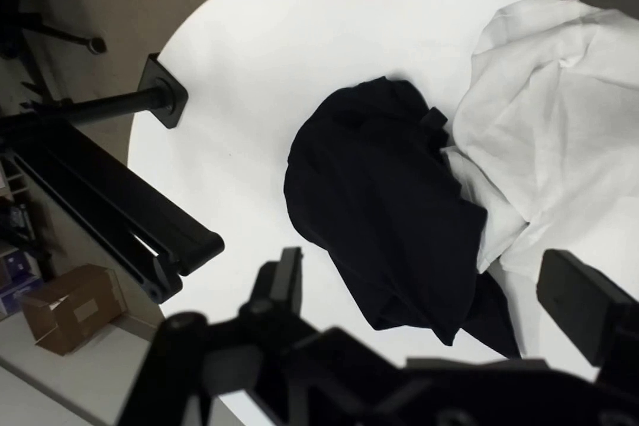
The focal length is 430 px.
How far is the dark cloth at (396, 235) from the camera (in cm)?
48.6
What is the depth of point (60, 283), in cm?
286.1
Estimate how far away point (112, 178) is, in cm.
47.7
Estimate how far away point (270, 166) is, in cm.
62.8
